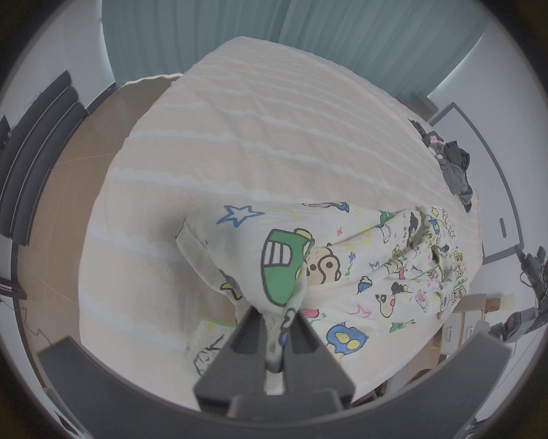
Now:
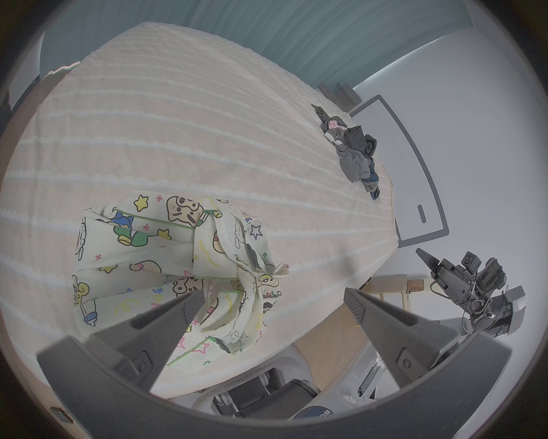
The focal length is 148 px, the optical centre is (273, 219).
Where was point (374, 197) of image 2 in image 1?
[467, 210]
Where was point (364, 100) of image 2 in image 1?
[440, 108]
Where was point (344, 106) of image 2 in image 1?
[423, 115]
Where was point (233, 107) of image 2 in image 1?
[382, 126]
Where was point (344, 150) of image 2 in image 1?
[445, 164]
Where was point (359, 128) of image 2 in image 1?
[455, 143]
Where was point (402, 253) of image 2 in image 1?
[484, 270]
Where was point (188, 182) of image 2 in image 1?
[397, 187]
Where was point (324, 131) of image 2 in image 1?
[427, 146]
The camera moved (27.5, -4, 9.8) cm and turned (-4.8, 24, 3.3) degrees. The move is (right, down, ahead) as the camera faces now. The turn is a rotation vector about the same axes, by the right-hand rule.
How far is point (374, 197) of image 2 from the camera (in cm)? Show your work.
Match in image 1: (467, 210)
Lens distortion: too large to triangulate
Estimated depth: about 83.9 cm
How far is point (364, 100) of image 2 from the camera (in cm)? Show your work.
Match in image 1: (440, 108)
Lens distortion: too large to triangulate
Estimated depth: about 120.0 cm
